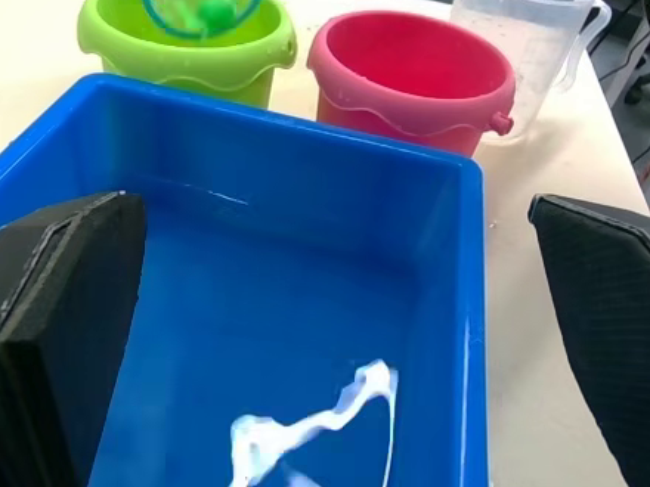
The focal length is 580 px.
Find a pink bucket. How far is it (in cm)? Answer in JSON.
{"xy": [401, 77], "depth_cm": 37.5}
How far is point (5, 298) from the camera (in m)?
0.062
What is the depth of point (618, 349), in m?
0.075
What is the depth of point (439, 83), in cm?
36.6
